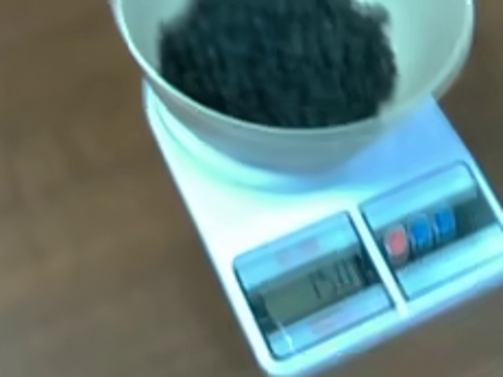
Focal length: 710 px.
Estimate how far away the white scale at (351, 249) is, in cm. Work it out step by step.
Physical size ≈ 14.9 cm
Edge pixels: (205, 241), (450, 126)
Size in pixels = sqrt((450 - 205)^2 + (241 - 126)^2) = 271 px
Distance = focal length * physical size / size in pixels = 710 * 14.9 / 271 = 39.0 cm
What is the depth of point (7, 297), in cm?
36.0
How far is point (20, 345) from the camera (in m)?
0.35
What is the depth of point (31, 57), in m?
0.42
